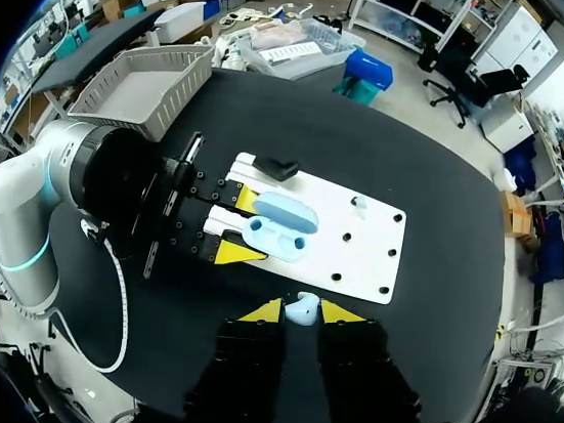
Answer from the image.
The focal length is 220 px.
Checking: how far is the open pale-blue plastic earbud case seen at 278,224 from my camera right now (centimetres)? About 15.4 cm from the camera.
Who's farther from the camera here, point 422,244 or point 336,130? Looks like point 336,130.
Please tell me the depth of point 222,74 as seen from the camera. Use centimetres. 42.1 cm or so.
Work out which of point 190,344 and point 311,164 is closer to the camera. The nearer one is point 190,344.
What's the distance to point 381,163 from the camera position (centimetres)? Close to 36.6 cm.
Find the distance between point 406,182 and the camera. Use centimetres. That's 35.7 cm.
